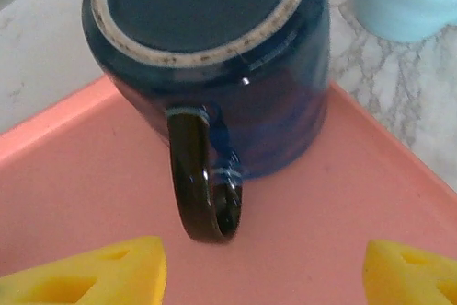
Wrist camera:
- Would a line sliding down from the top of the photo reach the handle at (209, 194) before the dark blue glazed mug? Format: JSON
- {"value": "no"}
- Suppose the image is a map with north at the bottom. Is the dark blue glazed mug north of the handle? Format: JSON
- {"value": "no"}
